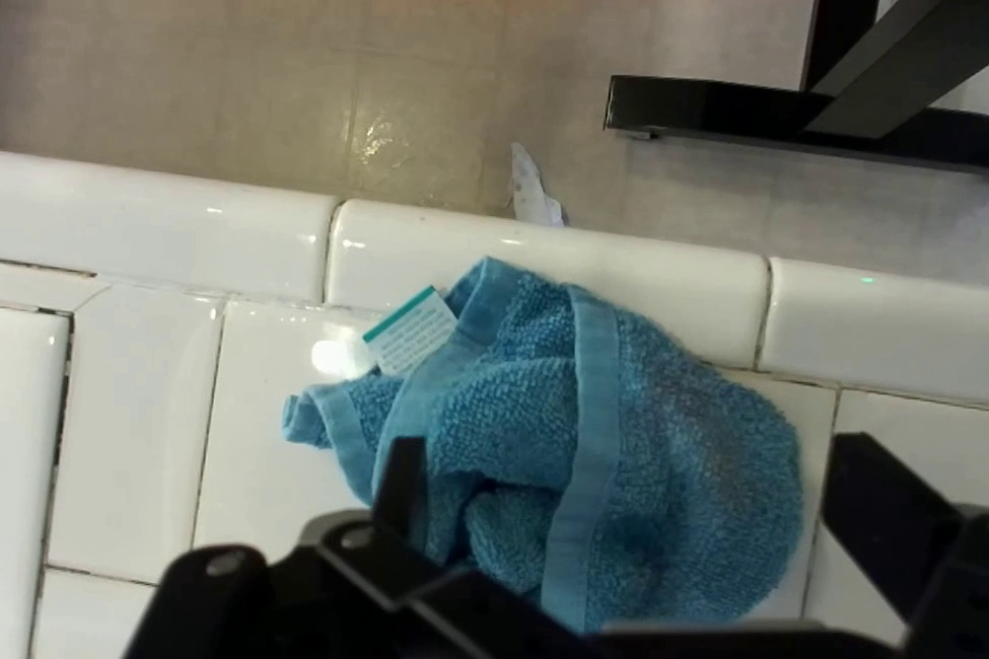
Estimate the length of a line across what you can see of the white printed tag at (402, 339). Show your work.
Actual size ~ 3.2 cm
Opposite edges: (377, 360), (447, 306)
Apparent size = sqrt((447 - 377)**2 + (360 - 306)**2) = 88 px
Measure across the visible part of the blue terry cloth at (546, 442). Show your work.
Actual size ~ 13.0 cm
Opposite edges: (409, 375), (787, 561)
Apparent size = sqrt((787 - 409)**2 + (561 - 375)**2) = 421 px
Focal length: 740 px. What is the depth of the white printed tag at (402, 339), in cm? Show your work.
Depth = focal length * actual size / apparent size = 740 * 3.2 / 88 = 26.9 cm
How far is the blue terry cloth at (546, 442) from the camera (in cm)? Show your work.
Depth = focal length * actual size / apparent size = 740 * 13.0 / 421 = 22.9 cm
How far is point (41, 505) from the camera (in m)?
0.281
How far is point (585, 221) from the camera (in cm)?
118.8
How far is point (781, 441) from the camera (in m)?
0.235
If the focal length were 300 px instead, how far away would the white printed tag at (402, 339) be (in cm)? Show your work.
Depth = focal length * actual size / apparent size = 300 * 3.2 / 88 = 10.9 cm
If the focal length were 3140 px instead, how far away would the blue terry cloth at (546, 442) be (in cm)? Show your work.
Depth = focal length * actual size / apparent size = 3140 * 13.0 / 421 = 97.0 cm
